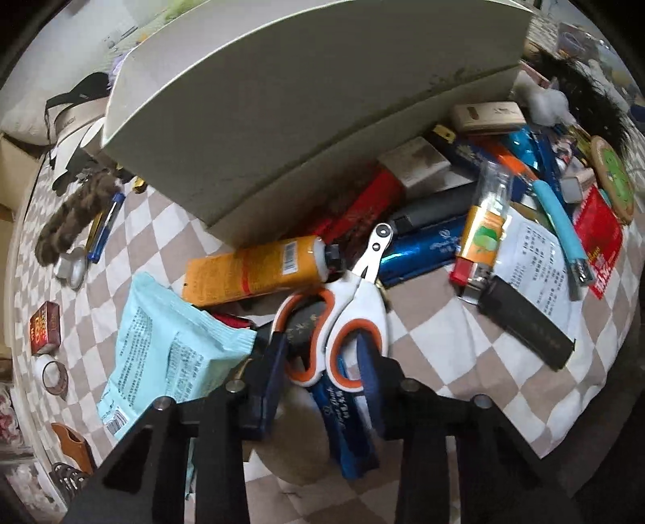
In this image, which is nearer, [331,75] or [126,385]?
[331,75]

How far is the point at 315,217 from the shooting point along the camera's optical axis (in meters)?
0.15

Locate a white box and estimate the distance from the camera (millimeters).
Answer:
(282,121), 87 millimeters

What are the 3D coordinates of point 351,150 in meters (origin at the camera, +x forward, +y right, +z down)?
(0.122, 0.017, -0.069)

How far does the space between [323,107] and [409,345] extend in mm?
125

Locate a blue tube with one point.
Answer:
(347, 419)

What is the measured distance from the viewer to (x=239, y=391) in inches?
2.96

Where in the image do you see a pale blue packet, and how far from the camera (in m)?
(169, 355), 0.119 m

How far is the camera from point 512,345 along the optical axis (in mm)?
108

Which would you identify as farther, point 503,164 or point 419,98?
point 503,164

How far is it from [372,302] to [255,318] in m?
0.07

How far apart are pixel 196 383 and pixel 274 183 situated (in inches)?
4.36

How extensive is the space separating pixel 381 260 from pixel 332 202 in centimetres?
4.6

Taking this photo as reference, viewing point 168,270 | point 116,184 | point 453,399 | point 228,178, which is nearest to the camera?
point 453,399

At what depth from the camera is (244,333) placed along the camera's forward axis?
12.9 cm

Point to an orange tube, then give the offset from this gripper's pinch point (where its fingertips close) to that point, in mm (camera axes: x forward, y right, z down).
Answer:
(250,270), offset (0, -37, -38)

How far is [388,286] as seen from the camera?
0.14 m

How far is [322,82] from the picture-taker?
78 millimetres

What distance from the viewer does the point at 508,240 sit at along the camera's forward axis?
0.11 m

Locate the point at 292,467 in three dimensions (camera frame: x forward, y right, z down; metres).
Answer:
(0.098, -0.014, 0.097)

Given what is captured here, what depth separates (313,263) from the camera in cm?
11.6
